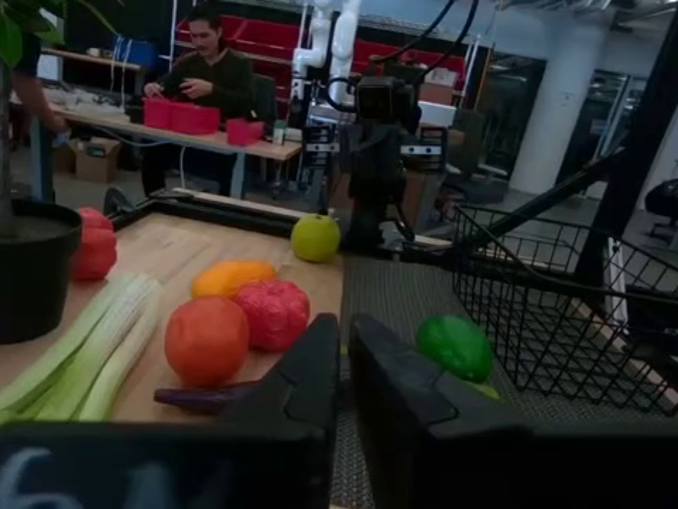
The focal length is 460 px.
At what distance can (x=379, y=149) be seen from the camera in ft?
1.903

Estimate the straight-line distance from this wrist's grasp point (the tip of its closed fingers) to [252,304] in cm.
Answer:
32.6

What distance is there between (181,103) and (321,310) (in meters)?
1.934

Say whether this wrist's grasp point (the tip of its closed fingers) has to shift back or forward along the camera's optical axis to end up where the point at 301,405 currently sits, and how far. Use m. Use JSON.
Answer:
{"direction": "back", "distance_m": 0.047}

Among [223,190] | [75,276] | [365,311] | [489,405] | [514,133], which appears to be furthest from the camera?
[514,133]

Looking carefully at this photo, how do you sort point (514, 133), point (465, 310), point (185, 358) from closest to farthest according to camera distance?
point (185, 358) < point (465, 310) < point (514, 133)

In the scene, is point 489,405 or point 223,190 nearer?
point 489,405

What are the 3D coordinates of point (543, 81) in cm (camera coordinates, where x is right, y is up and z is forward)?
(214.2, 182.4, 496.7)

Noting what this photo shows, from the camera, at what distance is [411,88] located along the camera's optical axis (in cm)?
59.9

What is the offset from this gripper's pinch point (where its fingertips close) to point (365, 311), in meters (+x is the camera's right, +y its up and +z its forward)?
(0.028, -0.049, 0.448)

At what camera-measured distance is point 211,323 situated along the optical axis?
351mm

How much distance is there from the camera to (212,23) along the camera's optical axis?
8.146 ft

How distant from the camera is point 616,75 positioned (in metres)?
4.936

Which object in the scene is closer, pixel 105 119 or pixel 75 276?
pixel 75 276

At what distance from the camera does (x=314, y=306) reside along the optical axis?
54.8 cm

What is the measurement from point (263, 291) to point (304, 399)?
37.8 centimetres

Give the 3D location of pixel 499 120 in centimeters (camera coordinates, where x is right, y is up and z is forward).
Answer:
(172.8, 144.6, 508.6)

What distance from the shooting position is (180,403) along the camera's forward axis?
333 millimetres

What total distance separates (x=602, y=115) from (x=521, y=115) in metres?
0.811

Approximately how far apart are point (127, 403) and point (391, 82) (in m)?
0.458

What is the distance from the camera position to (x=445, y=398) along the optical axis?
0.221 ft

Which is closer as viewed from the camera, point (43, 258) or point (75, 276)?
point (43, 258)

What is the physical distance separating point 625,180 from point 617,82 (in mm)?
5178

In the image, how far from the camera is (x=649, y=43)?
4.863 m

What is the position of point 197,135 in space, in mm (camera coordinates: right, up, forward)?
(-689, 577, 2176)

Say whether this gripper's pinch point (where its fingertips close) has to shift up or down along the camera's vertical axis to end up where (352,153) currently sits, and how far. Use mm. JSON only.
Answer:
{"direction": "up", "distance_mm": 149}

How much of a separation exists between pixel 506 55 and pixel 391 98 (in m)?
5.057
